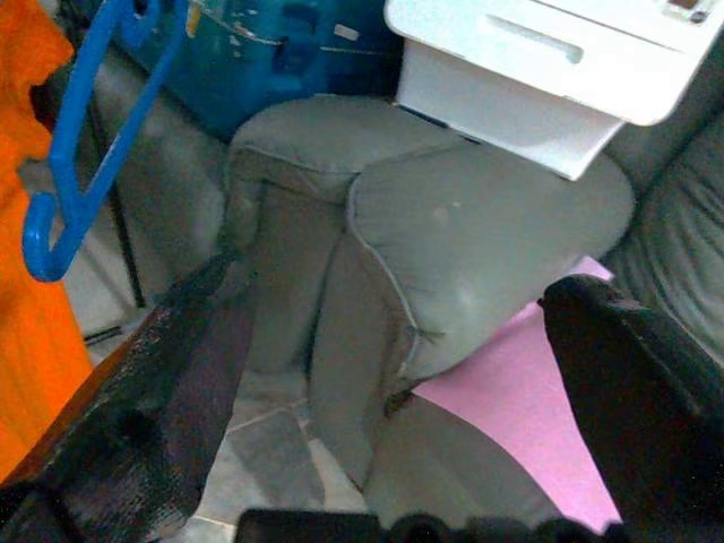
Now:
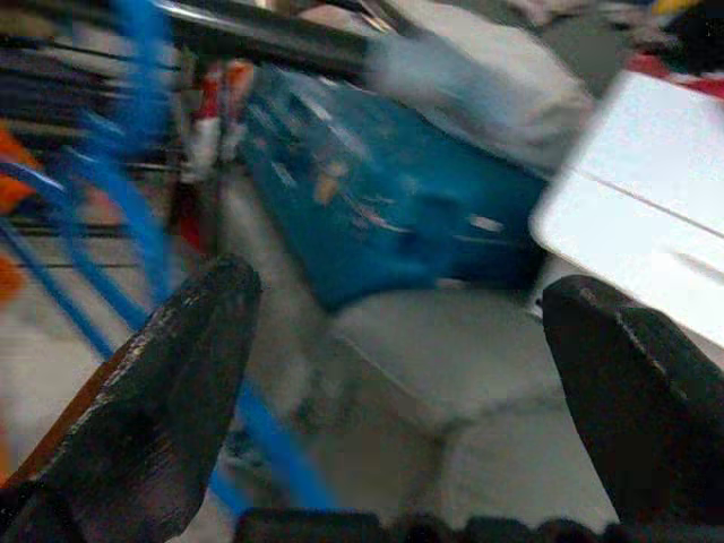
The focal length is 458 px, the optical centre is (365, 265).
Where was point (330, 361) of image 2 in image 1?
[237, 177]
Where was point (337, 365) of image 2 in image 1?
[244, 179]
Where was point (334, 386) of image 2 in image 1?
[246, 200]
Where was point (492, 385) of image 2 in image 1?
[374, 150]
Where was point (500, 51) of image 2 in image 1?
out of view
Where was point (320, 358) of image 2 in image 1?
[227, 179]
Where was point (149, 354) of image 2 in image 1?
on the gripper
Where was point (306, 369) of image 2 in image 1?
[217, 196]
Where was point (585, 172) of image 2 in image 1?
out of view
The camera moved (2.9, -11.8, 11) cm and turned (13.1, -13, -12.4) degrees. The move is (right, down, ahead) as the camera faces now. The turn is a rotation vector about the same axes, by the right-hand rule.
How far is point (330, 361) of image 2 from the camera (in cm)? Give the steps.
Match in image 1: (237, 177)
Lens distortion: small
Without the rotation = (237, 177) rotated by (-13.1, 13, 12.4) degrees = (355, 270)
Disparity in y = 270 − 361 = -91 px
Pixels from centre = 270 − 265 = 5 px
Depth = (focal length × move down − pixels from centre × move ahead) / disparity = (458 × (-11.8) − 5 × 11) / (-91) = (-5404.4 − 55) / (-91) = -5459.4 / (-91) = 60.0 cm
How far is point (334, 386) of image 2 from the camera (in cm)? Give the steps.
Match in image 1: (246, 200)
Lens distortion: small
Without the rotation = (246, 200) rotated by (-13.1, 13, 12.4) degrees = (358, 293)
Disparity in y = 293 − 386 = -93 px
Pixels from centre = 293 − 265 = 28 px
Depth = (focal length × move down − pixels from centre × move ahead) / disparity = (458 × (-11.8) − 28 × 11) / (-93) = (-5404.4 − 308) / (-93) = -5712.4 / (-93) = 61.4 cm
